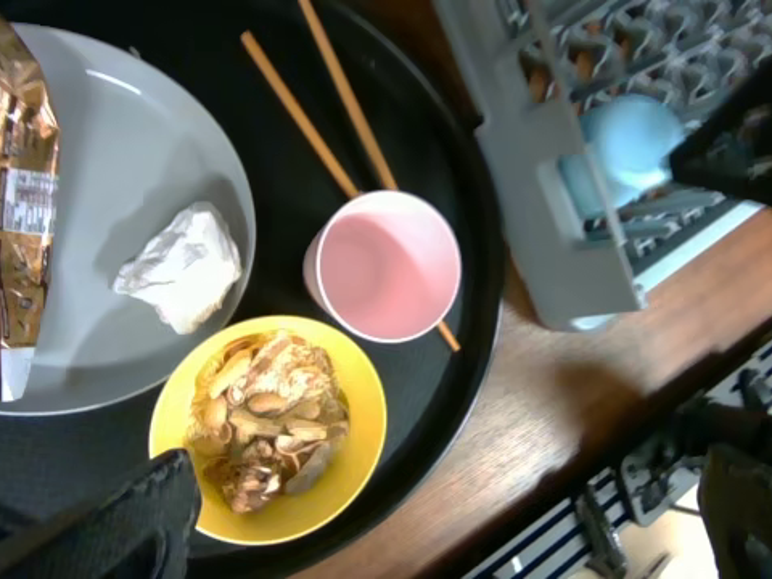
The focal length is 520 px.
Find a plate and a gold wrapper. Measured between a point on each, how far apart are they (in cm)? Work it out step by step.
Plate: pixel (150, 161), depth ≈ 28.6 cm
Gold wrapper: pixel (4, 155), depth ≈ 23.6 cm
Difference across the image ≈ 4.0 cm
Depth difference = 28.6 - 23.6 = 5.0 cm
Total distance = sqrt(difference across the image^2 + depth difference^2) = sqrt(4.0^2 + 5.0^2) = 6.4 cm
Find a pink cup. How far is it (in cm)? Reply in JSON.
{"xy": [381, 267], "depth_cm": 30.1}
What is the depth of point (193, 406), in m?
0.286
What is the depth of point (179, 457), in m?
0.090
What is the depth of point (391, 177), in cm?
34.4
